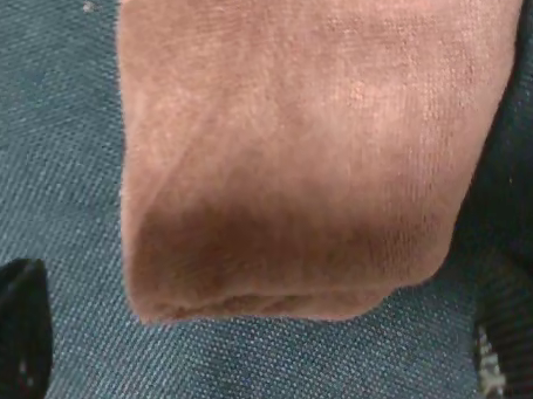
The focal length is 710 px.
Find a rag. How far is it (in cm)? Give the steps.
Pixel: (316, 104)
Endpoints: (120, 84), (506, 84)
Size in pixels = 506 - 120 = 386 px
Actual size ≈ 8.8 cm
Distance from the camera = focal length × actual size / size in pixels = 710 × 8.8 / 386 = 16.2 cm
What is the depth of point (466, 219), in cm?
20.7
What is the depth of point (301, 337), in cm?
22.1
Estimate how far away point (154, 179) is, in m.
0.152
